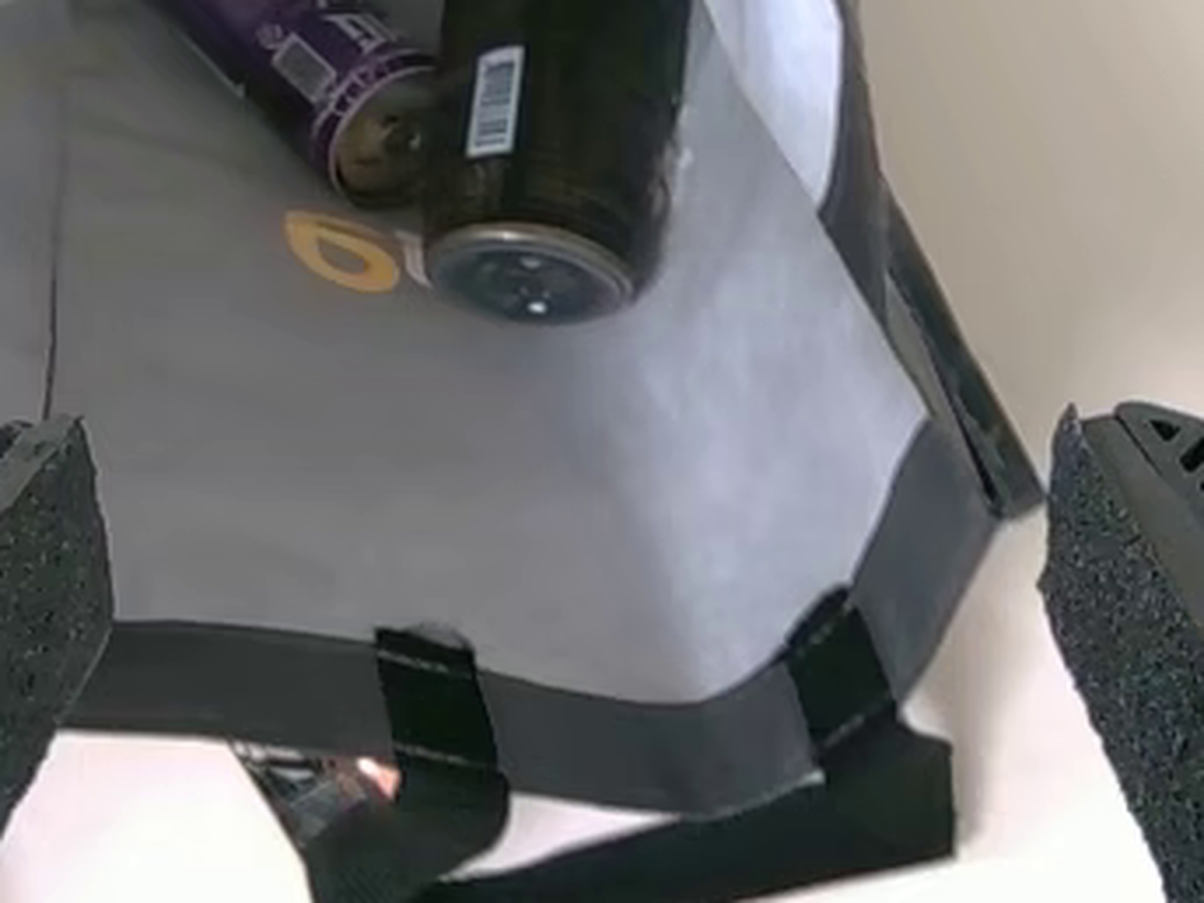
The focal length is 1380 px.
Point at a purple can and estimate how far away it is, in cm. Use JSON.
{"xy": [295, 47], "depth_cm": 43.8}
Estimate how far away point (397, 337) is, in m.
0.390
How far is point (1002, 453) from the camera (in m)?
0.254
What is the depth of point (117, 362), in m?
0.340
